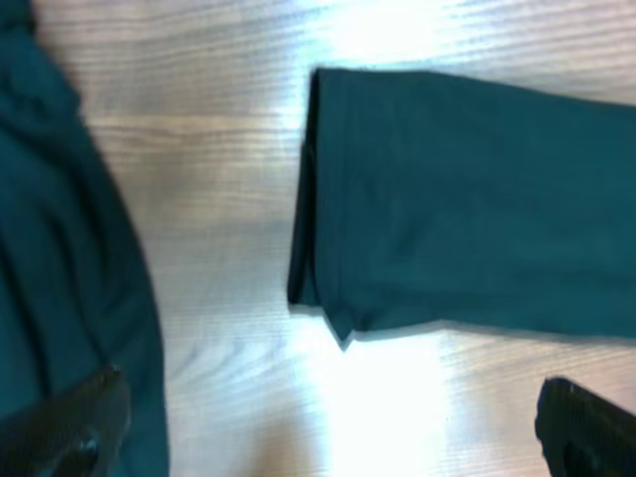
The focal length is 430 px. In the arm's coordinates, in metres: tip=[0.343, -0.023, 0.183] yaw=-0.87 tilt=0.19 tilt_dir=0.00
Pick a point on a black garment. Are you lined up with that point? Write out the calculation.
Black garment: at (512, 207)
Going straight down, the gripper lands at: (297, 199)
Error right in the image: about 0.144 m
Error up in the image: about -0.006 m
Image right, in the arm's axes = (cos(yaw), sin(yaw)) = (cos(-0.87), sin(-0.87)) = (0.645, -0.764)
Image up, in the arm's axes = (-sin(yaw), cos(yaw)) = (0.764, 0.645)
Move = error right * image right + error up * image up = 0.144 * (0.645, -0.764) + (-0.006) * (0.764, 0.645) = (0.088, -0.114) m
Target = tip + move = (0.343, -0.023) + (0.088, -0.114) = (0.431, -0.137) m
Distance to move = sqrt(0.088^2 + (-0.114)^2) = 0.144 m
Lined up (within 0.02 m)? 0.144 >= 0.02, so no
